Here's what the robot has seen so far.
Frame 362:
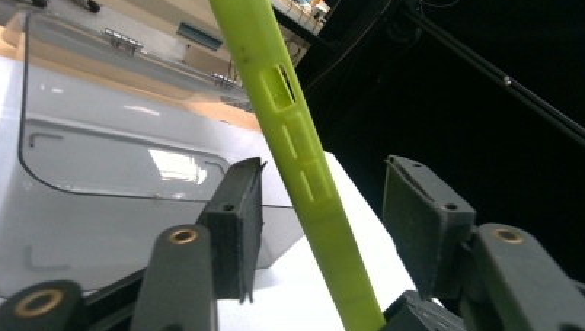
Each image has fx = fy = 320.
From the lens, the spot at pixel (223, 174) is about 387 millimetres away.
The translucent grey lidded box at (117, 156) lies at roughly 302 millimetres from the camera.
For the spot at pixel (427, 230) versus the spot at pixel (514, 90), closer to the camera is the spot at pixel (427, 230).
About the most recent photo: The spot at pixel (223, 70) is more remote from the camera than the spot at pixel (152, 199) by 1506 millimetres.
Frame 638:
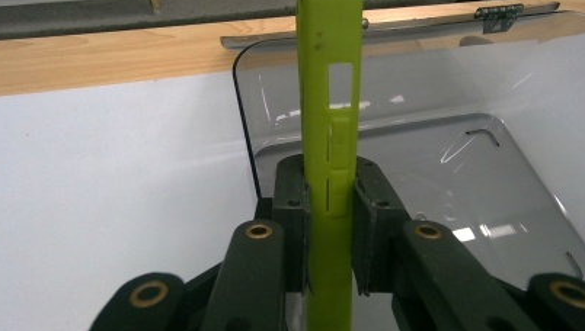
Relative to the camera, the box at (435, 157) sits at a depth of 253 millimetres.
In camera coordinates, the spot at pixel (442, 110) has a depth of 278 millimetres.
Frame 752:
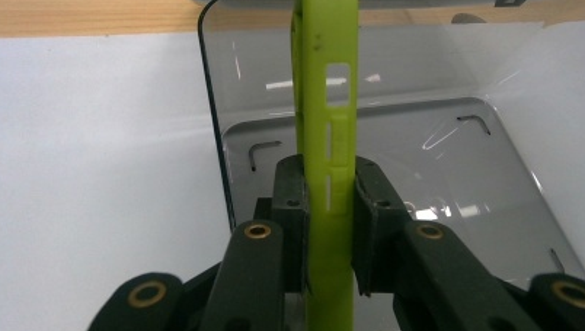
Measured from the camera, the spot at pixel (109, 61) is 219 millimetres away.
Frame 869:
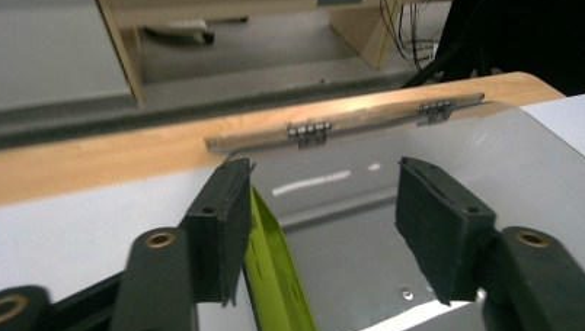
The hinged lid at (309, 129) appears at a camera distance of 205 millimetres.
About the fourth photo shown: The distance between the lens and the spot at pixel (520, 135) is 239 millimetres.
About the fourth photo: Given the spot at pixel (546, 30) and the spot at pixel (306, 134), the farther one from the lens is the spot at pixel (546, 30).
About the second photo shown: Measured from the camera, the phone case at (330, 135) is 87 millimetres away.
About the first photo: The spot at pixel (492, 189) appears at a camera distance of 1030 millimetres.
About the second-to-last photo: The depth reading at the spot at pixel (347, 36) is 82 millimetres.
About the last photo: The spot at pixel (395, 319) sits 221 millimetres from the camera.
